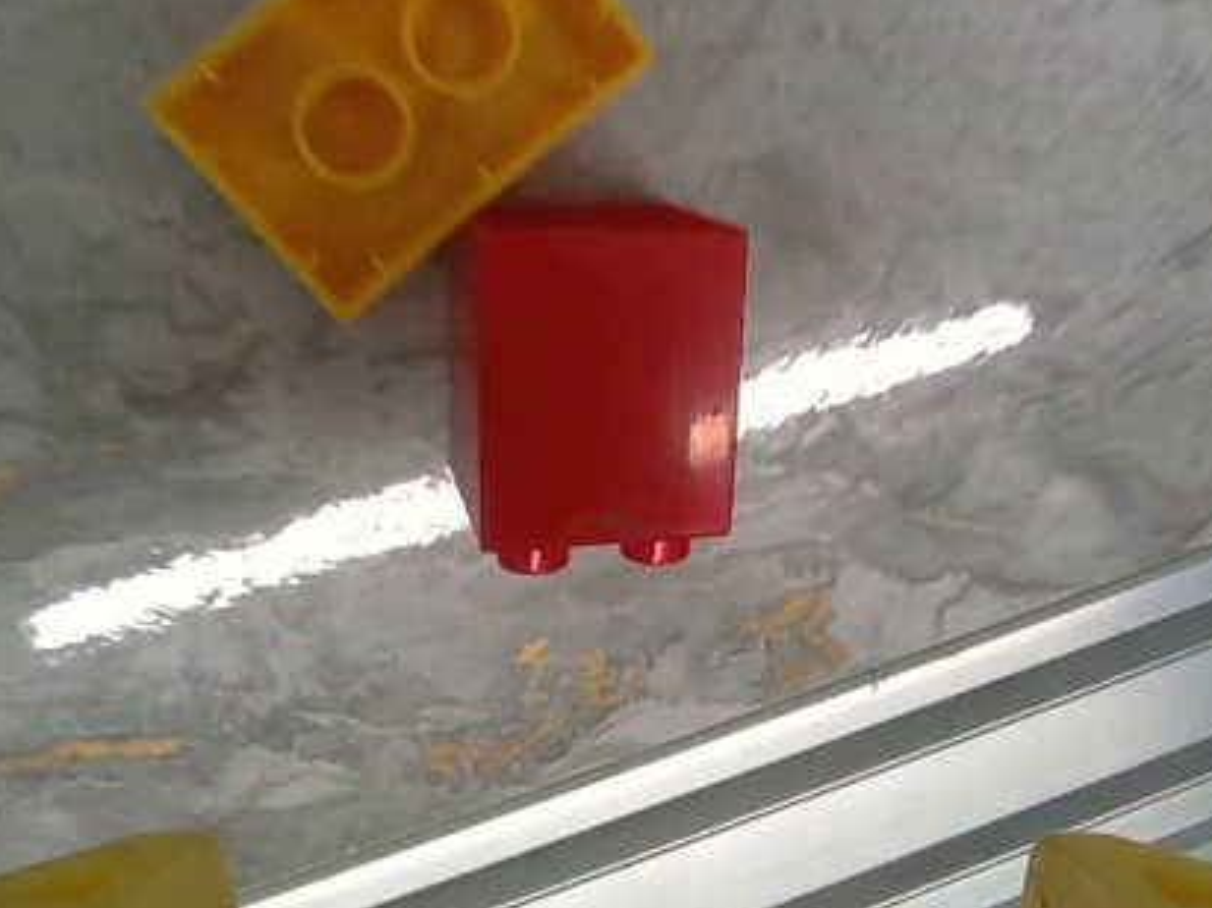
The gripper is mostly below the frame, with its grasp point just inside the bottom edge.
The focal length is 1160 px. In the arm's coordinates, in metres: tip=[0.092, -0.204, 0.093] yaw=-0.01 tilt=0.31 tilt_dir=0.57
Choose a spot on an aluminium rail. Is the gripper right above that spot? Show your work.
Aluminium rail: pixel (892, 756)
Spot straight below the gripper: (477, 548)
Error right in the picture: about 0.072 m
Error up in the picture: about -0.047 m
Picture right, in the arm's axes = (cos(yaw), sin(yaw)) = (cos(-0.01), sin(-0.01)) = (1.000, -0.010)
Picture up, in the arm's axes = (-sin(yaw), cos(yaw)) = (0.010, 1.000)
Move = error right * picture right + error up * picture up = 0.072 * (1.000, -0.010) + (-0.047) * (0.010, 1.000) = (0.072, -0.048) m
Target = tip + move = (0.092, -0.204) + (0.072, -0.048) = (0.164, -0.252) m
Length of the move = sqrt(0.072^2 + (-0.048)^2) = 0.087 m
Lined up (within 0.02 m)? 0.087 >= 0.02, so no
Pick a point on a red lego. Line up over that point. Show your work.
Red lego: pixel (597, 375)
Spot straight below the gripper: (477, 548)
Error right in the picture: about 0.011 m
Error up in the picture: about 0.032 m
Picture right, in the arm's axes = (cos(yaw), sin(yaw)) = (cos(-0.01), sin(-0.01)) = (1.000, -0.010)
Picture up, in the arm's axes = (-sin(yaw), cos(yaw)) = (0.010, 1.000)
Move = error right * picture right + error up * picture up = 0.011 * (1.000, -0.010) + 0.032 * (0.010, 1.000) = (0.011, 0.032) m
Target = tip + move = (0.092, -0.204) + (0.011, 0.032) = (0.103, -0.172) m
Length of the move = sqrt(0.011^2 + 0.032^2) = 0.034 m
Lined up already (within 0.02 m)? 0.034 >= 0.02, so no
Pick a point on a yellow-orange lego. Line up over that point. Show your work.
Yellow-orange lego: pixel (396, 63)
Spot straight below the gripper: (477, 548)
Error right in the picture: about -0.010 m
Error up in the picture: about 0.066 m
Picture right, in the arm's axes = (cos(yaw), sin(yaw)) = (cos(-0.01), sin(-0.01)) = (1.000, -0.010)
Picture up, in the arm's axes = (-sin(yaw), cos(yaw)) = (0.010, 1.000)
Move = error right * picture right + error up * picture up = -0.010 * (1.000, -0.010) + 0.066 * (0.010, 1.000) = (-0.009, 0.066) m
Target = tip + move = (0.092, -0.204) + (-0.009, 0.066) = (0.083, -0.138) m
Length of the move = sqrt((-0.009)^2 + 0.066^2) = 0.067 m
Lined up already (within 0.02 m)? 0.067 >= 0.02, so no
